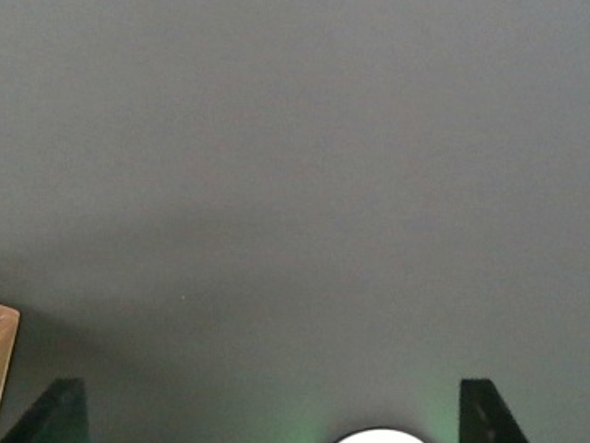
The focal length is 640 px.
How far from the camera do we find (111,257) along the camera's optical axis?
0.662 metres

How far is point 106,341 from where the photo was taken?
69.8 centimetres

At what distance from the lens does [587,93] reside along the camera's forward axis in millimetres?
608

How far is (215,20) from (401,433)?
19.66 inches

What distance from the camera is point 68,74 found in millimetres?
594

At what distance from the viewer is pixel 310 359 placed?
2.329 ft

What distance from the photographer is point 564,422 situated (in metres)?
0.748

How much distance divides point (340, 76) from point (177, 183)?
19.3cm

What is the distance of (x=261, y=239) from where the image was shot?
658 millimetres

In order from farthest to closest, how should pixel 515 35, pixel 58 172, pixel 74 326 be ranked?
1. pixel 74 326
2. pixel 58 172
3. pixel 515 35

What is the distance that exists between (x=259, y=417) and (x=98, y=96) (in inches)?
15.56

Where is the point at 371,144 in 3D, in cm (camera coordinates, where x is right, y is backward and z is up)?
(7.5, -62.3, 7.7)

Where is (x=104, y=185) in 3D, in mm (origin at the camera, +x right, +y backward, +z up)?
(-189, -634, 37)

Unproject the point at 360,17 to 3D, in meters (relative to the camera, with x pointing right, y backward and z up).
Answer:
(0.061, -0.579, 0.191)

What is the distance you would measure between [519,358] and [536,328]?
40 millimetres

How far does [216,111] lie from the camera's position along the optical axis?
1.998ft

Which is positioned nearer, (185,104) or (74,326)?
(185,104)

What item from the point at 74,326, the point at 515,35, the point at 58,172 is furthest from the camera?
the point at 74,326

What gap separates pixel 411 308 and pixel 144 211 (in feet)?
0.982

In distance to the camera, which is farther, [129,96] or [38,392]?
[38,392]

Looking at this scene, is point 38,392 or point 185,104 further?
point 38,392

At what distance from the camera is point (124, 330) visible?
693 mm

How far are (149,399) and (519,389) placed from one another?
16.44 inches
